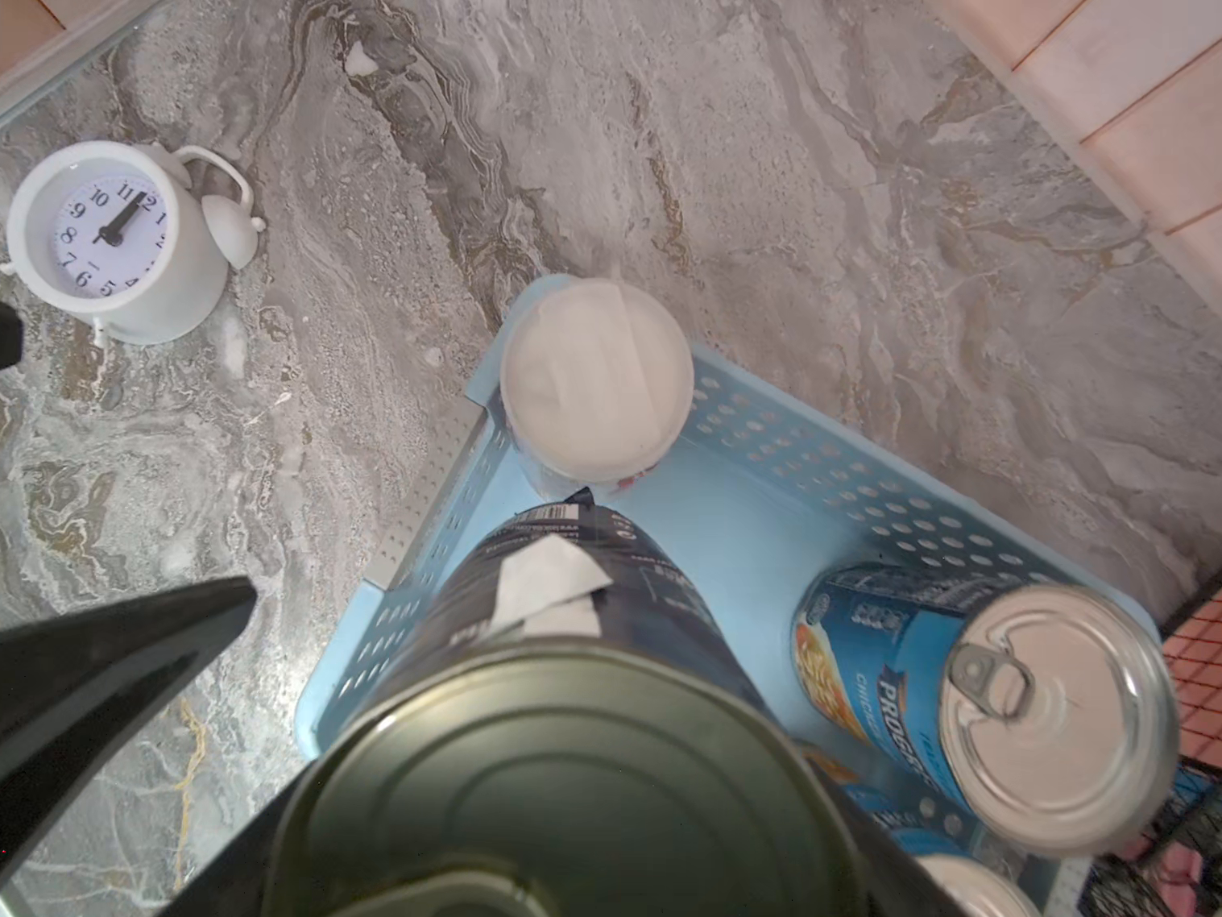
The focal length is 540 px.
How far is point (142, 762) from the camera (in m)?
0.279
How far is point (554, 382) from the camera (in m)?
0.183
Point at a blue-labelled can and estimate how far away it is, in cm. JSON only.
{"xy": [995, 679], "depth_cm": 18.9}
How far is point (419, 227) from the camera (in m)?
0.316
